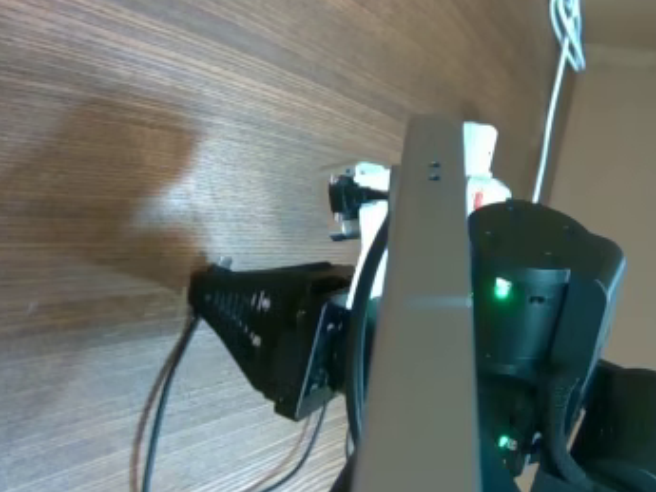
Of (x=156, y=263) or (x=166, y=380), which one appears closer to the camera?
(x=156, y=263)

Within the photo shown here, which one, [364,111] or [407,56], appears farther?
[407,56]

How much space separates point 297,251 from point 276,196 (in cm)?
5.0

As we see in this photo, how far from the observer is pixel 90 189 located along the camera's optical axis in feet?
1.027

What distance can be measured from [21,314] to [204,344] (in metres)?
0.119

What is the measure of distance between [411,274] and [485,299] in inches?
6.46

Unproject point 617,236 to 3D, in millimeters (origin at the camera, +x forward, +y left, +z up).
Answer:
(913, -455, 15)

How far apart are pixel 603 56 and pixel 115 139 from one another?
85.2 centimetres

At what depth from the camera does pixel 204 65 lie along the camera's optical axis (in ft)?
1.142

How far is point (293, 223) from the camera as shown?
1.453 feet

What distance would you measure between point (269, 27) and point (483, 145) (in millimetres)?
330

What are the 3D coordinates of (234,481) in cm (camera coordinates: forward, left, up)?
(45.8, 6.4, -16.8)

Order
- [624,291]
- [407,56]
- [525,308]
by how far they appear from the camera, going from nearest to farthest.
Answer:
[525,308] → [407,56] → [624,291]

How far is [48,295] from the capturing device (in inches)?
12.16

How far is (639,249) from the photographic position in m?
0.891

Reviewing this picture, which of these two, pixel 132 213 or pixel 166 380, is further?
pixel 166 380

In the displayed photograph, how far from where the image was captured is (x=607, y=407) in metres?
0.273

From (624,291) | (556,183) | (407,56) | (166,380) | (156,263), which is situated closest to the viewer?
(156,263)

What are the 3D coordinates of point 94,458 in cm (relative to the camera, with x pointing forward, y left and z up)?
(35.3, 12.1, -11.3)

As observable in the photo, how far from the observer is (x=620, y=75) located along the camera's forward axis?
91.0 cm

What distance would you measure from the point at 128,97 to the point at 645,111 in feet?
2.732

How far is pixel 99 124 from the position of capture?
30.9 centimetres

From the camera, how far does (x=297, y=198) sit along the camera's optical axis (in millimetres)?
441
